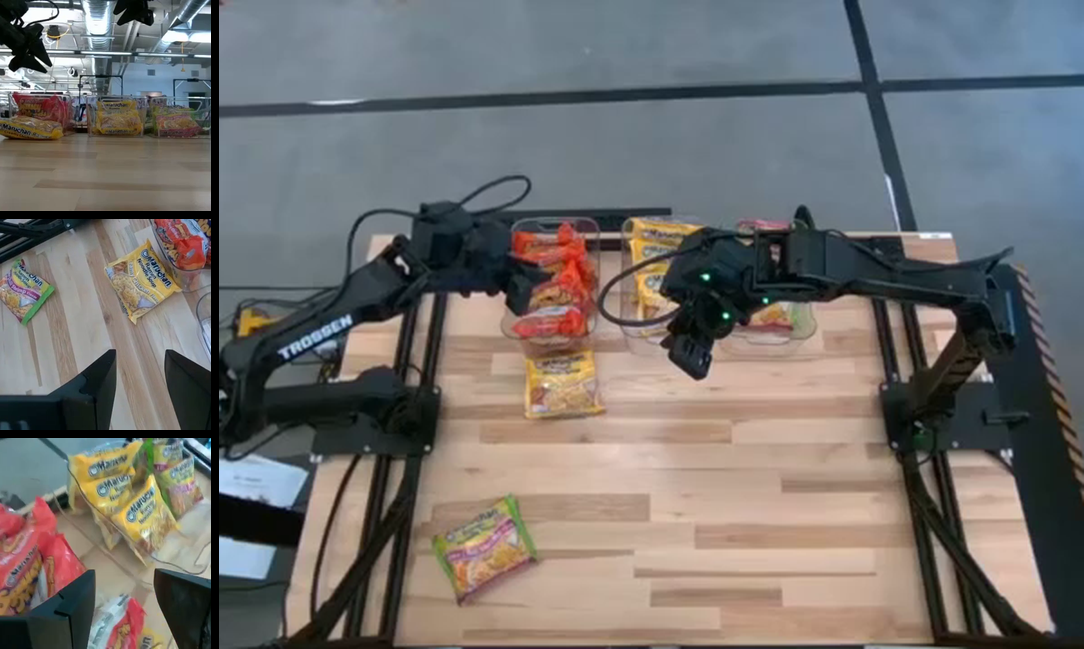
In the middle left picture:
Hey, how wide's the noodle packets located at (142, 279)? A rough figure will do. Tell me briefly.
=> The breadth of the noodle packets located at (142, 279) is about 110 mm.
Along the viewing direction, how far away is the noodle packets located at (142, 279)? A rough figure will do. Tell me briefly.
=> The z-distance from the camera to the noodle packets located at (142, 279) is 373 mm.
